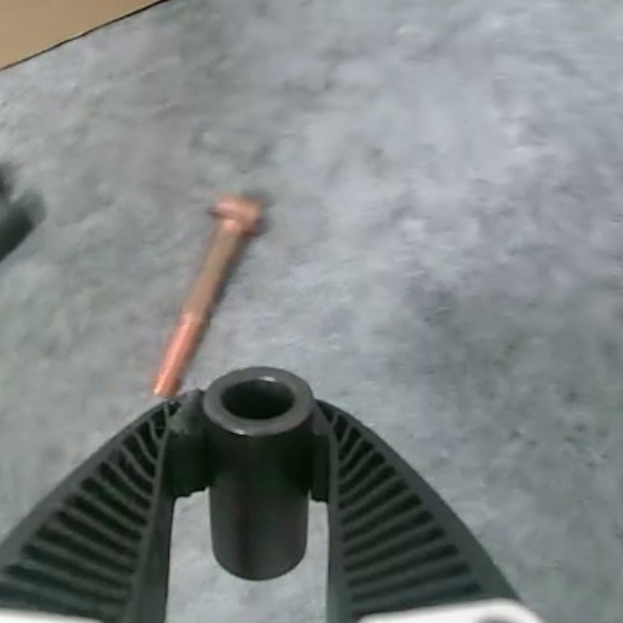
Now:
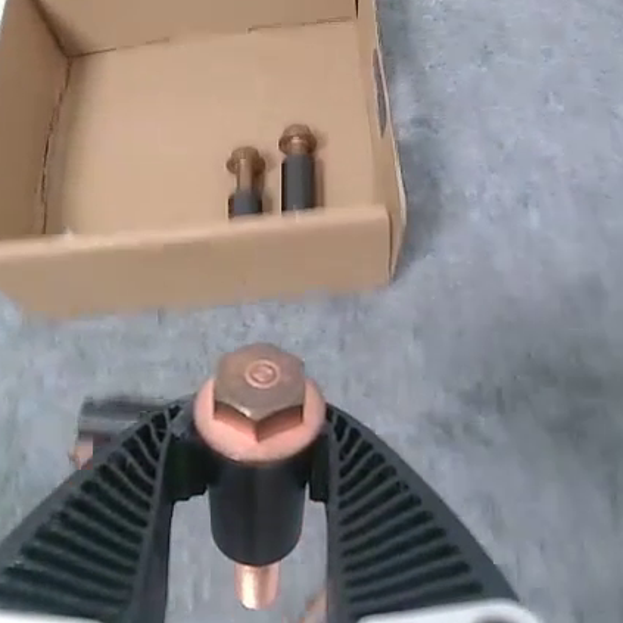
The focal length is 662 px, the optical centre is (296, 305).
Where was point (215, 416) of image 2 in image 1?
moved
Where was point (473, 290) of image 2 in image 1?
out of view
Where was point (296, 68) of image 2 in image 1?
out of view
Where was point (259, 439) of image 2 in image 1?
moved
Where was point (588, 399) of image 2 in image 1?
[455, 19]
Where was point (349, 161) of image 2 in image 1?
out of view
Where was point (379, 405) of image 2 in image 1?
[233, 96]
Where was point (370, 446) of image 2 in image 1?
on the gripper
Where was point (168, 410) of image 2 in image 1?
on the gripper
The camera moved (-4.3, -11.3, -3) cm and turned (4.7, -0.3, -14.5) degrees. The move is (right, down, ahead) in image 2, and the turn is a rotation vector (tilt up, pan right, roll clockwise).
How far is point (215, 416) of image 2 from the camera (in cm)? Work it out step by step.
In image 1: it moved, so can't triangulate
Depth by eye ≈ 11.3 cm
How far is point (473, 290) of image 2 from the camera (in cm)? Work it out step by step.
In image 1: out of view, so can't triangulate
Depth by eye ≈ 32.5 cm
